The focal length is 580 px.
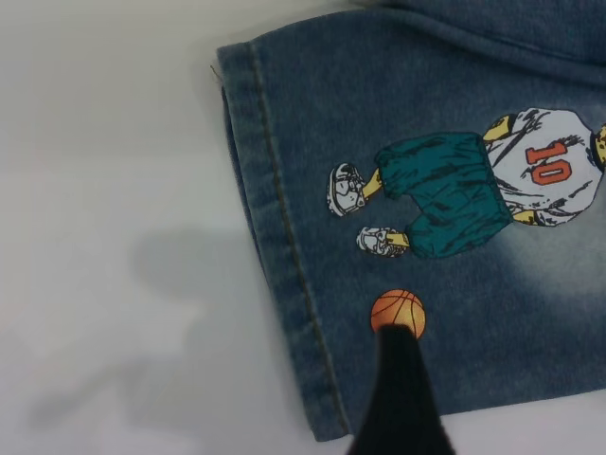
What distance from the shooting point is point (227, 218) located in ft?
0.882

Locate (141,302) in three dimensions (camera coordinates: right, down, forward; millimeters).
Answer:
(-75, 31, 259)

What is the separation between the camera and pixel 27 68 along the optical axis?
0.267 metres

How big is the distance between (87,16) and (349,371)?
20.4 cm

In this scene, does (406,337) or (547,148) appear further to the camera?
(547,148)

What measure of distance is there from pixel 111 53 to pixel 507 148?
0.631 ft

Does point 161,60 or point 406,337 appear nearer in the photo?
point 406,337

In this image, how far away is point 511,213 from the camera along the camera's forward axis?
278 mm

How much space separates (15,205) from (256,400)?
5.40 inches

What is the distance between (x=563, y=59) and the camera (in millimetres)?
279

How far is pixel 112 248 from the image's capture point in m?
0.261

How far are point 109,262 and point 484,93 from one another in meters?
0.191

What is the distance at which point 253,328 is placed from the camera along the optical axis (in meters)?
0.263

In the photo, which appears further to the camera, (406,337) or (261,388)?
(261,388)

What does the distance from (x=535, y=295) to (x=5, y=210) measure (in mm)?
244

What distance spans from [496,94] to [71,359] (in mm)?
229

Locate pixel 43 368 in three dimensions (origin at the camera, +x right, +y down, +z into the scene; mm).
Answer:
(-115, 58, 252)

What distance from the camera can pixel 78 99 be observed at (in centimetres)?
26.8

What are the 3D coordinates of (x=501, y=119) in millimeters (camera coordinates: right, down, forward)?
(92, -55, 281)

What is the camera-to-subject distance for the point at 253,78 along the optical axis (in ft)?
0.875

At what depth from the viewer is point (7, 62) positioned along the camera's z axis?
26.7cm
